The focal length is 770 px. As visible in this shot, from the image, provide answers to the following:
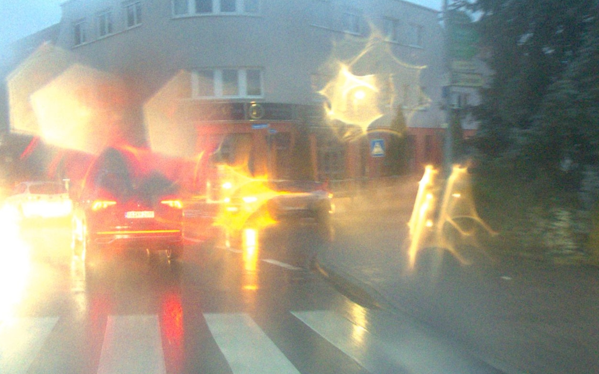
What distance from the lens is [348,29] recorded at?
4006 centimetres

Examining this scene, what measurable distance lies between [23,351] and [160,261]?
6543mm

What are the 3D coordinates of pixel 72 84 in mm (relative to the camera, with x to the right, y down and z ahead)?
(-12258, -5277, 41766)

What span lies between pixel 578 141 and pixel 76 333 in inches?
445

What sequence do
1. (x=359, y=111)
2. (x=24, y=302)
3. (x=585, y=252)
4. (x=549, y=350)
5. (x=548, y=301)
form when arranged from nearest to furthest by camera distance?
(x=549, y=350), (x=548, y=301), (x=24, y=302), (x=585, y=252), (x=359, y=111)

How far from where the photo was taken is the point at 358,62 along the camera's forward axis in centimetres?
4036

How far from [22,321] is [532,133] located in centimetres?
870

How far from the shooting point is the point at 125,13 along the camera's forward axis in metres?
37.0

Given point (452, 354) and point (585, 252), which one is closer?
point (452, 354)

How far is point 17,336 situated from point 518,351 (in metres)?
4.66

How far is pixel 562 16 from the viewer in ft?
47.3

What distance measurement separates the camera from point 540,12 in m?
14.8

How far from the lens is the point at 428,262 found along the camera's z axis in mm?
12102

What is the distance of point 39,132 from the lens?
45.5m

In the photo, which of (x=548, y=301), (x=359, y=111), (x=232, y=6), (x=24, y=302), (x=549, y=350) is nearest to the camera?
(x=549, y=350)

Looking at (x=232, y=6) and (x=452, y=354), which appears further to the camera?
(x=232, y=6)

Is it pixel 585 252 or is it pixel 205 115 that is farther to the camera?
pixel 205 115

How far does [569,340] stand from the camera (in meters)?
7.02

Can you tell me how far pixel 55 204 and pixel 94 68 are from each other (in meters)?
15.0

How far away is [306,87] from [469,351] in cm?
3018

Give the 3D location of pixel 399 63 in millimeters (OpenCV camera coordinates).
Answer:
(5688, -6719, 43819)

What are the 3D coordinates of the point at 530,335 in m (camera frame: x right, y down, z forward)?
(2.17, 1.34, 7.29)

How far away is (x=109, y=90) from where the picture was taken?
38419mm
